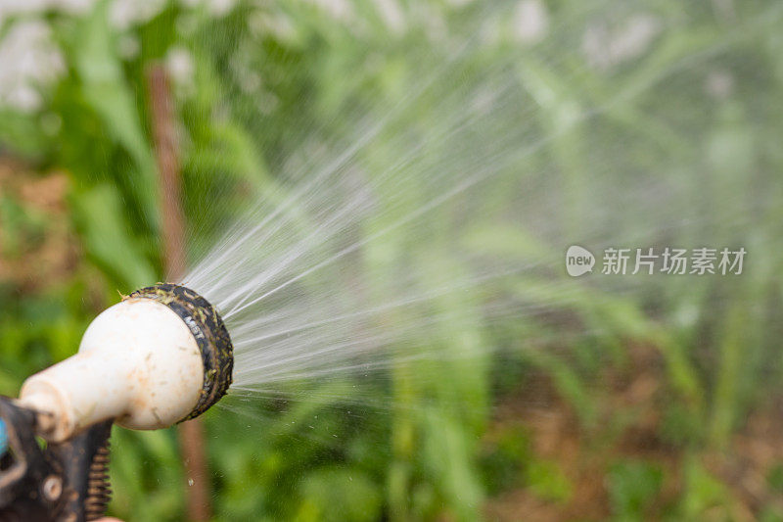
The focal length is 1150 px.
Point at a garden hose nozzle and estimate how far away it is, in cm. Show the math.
Position in the image: (136, 366)
Endpoints: (23, 405), (224, 327)
Apparent size = √((224 - 23)² + (405 - 327)²) = 216 px
True size ≈ 10.7 cm
Depth = focal length × true size / apparent size = 1150 × 10.7 / 216 = 57.0 cm
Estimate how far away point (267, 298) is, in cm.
76.1
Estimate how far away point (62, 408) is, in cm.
53.3
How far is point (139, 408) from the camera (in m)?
0.568
